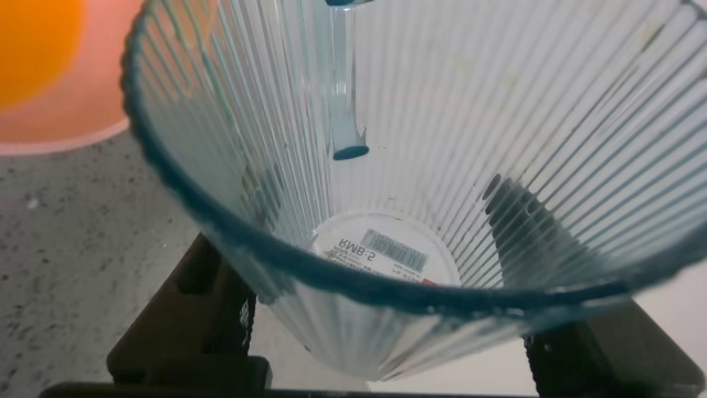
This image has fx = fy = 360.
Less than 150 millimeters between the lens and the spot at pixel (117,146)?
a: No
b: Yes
a: No
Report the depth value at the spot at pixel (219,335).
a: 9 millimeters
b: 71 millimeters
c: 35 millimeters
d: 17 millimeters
b: 71 millimeters
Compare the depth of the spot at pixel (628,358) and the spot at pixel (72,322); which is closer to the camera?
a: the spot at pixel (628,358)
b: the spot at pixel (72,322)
a: the spot at pixel (628,358)
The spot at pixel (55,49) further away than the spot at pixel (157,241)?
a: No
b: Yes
a: No
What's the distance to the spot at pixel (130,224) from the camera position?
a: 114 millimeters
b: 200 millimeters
b: 200 millimeters
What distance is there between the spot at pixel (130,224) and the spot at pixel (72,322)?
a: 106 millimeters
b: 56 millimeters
b: 56 millimeters
